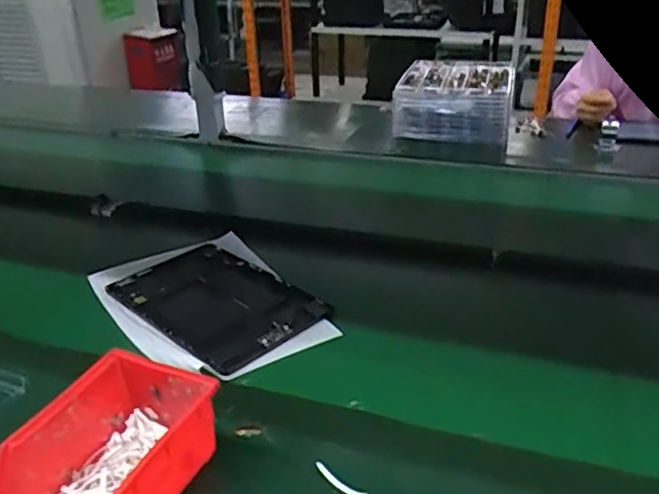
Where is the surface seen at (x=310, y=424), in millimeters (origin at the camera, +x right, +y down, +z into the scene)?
(-17, 154, 545)

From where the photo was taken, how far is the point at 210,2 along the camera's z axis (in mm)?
1291

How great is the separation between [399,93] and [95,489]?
1.048m

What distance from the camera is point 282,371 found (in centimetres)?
63.2

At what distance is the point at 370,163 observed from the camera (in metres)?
1.229

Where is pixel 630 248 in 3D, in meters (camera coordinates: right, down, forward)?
(0.608, 0.003, 1.271)

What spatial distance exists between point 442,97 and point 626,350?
2.363ft

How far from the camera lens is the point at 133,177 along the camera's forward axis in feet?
4.457

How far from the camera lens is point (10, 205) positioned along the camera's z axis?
1069mm

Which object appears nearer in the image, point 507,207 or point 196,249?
point 196,249

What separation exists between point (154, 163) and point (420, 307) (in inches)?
30.07

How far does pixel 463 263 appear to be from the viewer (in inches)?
32.50

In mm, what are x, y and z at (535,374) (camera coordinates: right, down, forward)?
(206, 128, 629)

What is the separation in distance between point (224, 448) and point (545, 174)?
35.02 inches

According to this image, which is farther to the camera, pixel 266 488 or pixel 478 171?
pixel 478 171

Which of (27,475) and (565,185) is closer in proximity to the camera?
(27,475)

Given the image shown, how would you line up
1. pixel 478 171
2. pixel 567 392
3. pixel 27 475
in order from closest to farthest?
pixel 27 475
pixel 567 392
pixel 478 171

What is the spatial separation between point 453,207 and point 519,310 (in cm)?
44.3

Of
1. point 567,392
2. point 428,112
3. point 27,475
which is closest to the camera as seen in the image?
point 27,475

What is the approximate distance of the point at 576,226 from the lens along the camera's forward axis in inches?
49.54

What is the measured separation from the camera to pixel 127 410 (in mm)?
535

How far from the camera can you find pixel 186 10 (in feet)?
4.074

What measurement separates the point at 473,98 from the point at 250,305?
813 millimetres
